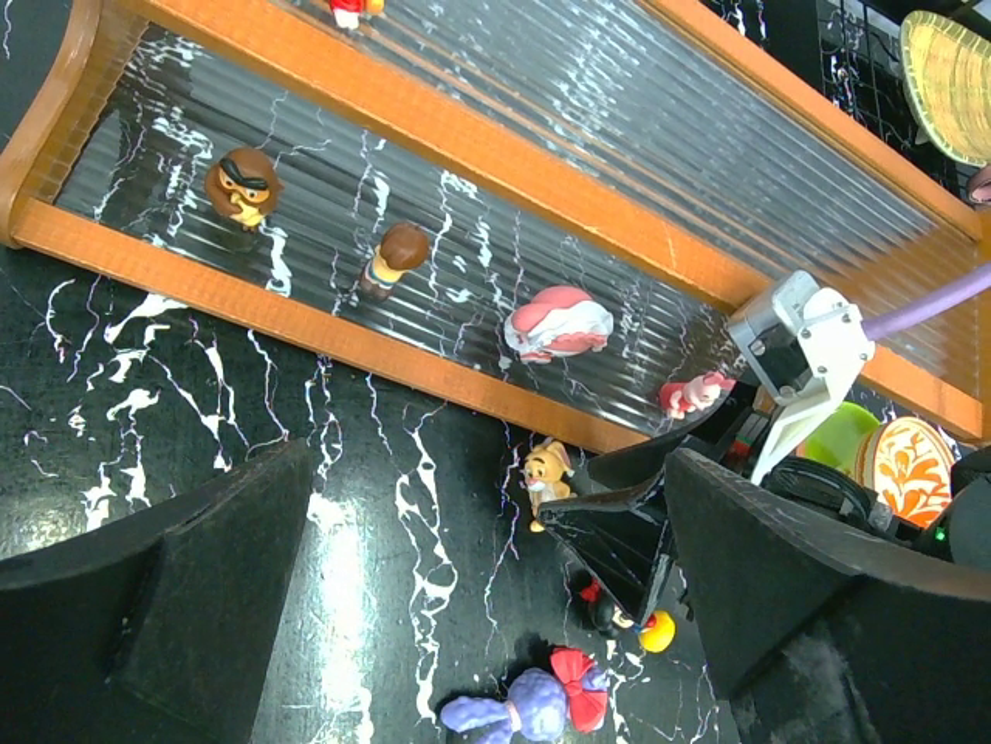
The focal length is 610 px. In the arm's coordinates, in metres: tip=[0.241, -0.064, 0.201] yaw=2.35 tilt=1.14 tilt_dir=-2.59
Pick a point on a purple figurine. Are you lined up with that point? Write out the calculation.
Purple figurine: at (542, 698)
Spot straight below the gripper: (328, 485)
Offset right in the image ~ 0.116 m
Offset up in the image ~ -0.110 m
Image right, in the arm's axes = (cos(yaw), sin(yaw)) = (cos(2.35), sin(2.35)) = (-0.703, 0.711)
Image up, in the arm's axes = (-sin(yaw), cos(yaw)) = (-0.711, -0.703)
Move = offset right * image right + offset up * image up = 0.116 * (-0.703, 0.711) + (-0.110) * (-0.711, -0.703) = (-0.003, 0.160) m
Target = tip + move = (0.241, -0.064) + (-0.003, 0.160) = (0.238, 0.096) m
Length of the move = sqrt((-0.003)**2 + 0.160**2) = 0.160 m
Lined up (within 0.02 m)? 0.160 >= 0.02, so no
